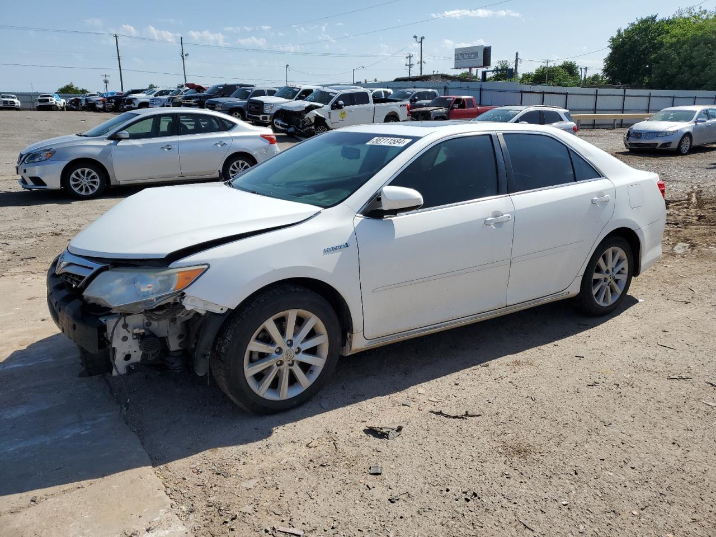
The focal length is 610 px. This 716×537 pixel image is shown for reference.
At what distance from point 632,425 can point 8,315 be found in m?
4.99

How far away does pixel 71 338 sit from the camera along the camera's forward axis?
3.48 m

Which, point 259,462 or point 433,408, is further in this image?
point 433,408

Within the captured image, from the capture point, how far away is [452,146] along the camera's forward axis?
4.49 meters

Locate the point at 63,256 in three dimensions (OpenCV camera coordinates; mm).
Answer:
(-1890, -77, 3896)

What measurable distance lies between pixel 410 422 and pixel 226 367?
116 centimetres

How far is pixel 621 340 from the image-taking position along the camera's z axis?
498 cm

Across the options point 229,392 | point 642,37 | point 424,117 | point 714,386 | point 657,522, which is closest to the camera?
point 657,522

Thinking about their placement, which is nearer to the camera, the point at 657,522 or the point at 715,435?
the point at 657,522

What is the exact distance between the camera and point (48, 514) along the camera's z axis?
280 cm

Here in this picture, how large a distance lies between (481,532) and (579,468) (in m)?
0.80

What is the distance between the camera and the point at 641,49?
7544cm

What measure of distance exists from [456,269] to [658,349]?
1877 millimetres

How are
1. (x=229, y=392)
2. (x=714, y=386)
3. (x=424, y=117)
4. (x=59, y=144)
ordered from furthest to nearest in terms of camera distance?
(x=424, y=117) > (x=59, y=144) > (x=714, y=386) > (x=229, y=392)

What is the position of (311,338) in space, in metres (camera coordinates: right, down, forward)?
(-0.29, 0.43, 3.78)

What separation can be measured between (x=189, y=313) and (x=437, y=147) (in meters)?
2.12

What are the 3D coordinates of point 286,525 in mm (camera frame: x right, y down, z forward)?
(-328, 1173, 2770)

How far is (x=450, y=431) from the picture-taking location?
3592 mm

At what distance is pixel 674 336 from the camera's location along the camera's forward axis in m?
5.06

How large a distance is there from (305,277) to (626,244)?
3.21 metres

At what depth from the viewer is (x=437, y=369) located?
445 cm

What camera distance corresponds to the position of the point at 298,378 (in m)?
3.74

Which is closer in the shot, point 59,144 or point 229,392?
point 229,392
